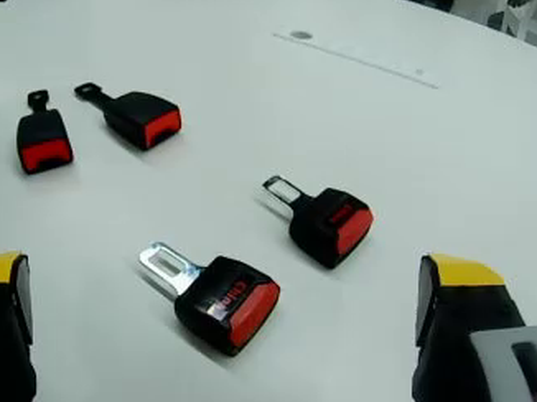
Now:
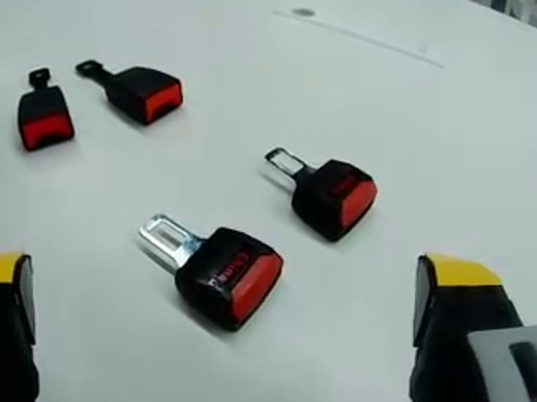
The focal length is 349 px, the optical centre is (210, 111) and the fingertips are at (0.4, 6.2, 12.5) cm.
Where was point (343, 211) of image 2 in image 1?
[339, 240]
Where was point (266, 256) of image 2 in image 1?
[263, 285]
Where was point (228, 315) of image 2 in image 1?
[226, 342]
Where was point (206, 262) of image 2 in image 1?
[205, 291]
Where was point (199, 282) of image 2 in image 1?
[198, 309]
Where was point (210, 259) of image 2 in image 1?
[208, 287]
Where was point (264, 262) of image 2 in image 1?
[261, 291]
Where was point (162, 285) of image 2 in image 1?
[161, 312]
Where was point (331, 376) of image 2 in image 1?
[327, 399]
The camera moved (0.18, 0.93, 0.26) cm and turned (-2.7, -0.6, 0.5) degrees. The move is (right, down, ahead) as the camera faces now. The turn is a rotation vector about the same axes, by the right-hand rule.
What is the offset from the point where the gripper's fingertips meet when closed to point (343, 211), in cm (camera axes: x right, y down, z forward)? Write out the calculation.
In image 1: (339, 240)
Lens distortion: too large to triangulate
Depth ≈ 20.5 cm
Right of the camera ≈ 8.5 cm
Down from the camera ≈ 6.4 cm
From the fingertips = (right, down, depth) - fingertips = (8.5, 6.4, 20.5) - (0.4, 6.2, 12.5) = (8.1, 0.2, 8.0) cm
If I closed now, would that point be between the fingertips? no
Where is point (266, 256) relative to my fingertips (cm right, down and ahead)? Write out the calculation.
In image 1: (263, 285)
Lens distortion: too large to triangulate
Depth ≈ 17.8 cm
Right of the camera ≈ 3.0 cm
Down from the camera ≈ 7.9 cm
From the fingertips = (right, down, depth) - fingertips = (3.0, 7.9, 17.8) - (0.4, 6.2, 12.5) = (2.6, 1.7, 5.3) cm
If I closed now, would that point be between the fingertips? no
